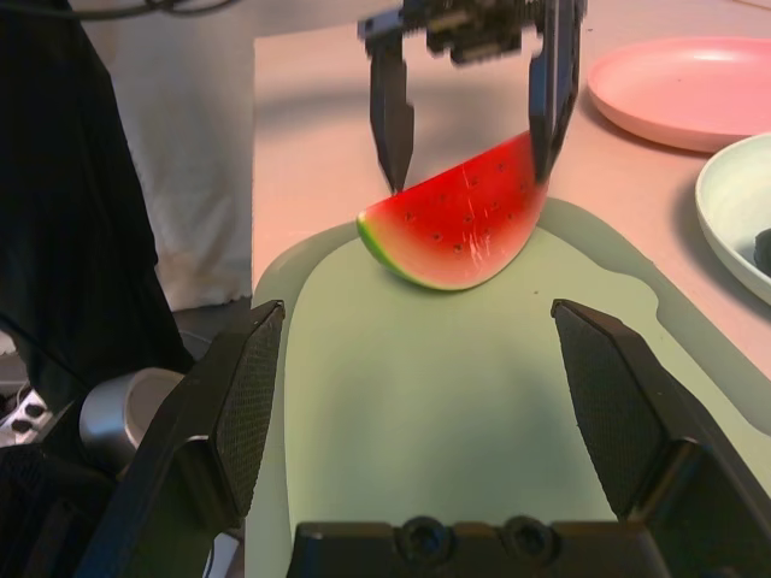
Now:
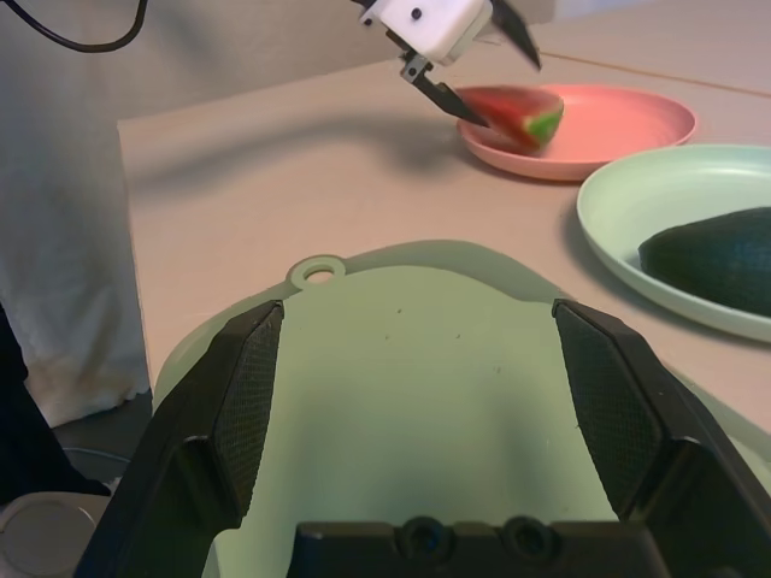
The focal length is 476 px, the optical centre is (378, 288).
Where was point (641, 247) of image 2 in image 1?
[759, 236]
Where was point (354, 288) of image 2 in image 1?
hidden
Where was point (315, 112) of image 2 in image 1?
hidden
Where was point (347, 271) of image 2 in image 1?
hidden
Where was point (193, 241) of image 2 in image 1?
[306, 165]
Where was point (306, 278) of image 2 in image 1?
hidden
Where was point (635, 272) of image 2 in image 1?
[743, 262]
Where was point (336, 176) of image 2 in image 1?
[450, 117]
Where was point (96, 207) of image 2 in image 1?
[228, 120]
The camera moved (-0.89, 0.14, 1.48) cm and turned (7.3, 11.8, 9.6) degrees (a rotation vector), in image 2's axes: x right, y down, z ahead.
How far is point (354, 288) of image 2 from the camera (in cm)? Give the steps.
In image 1: hidden, so can't triangulate
Estimated depth ≈ 28.2 cm
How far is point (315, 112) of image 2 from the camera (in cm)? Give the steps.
In image 1: hidden, so can't triangulate
Estimated depth ≈ 56.0 cm
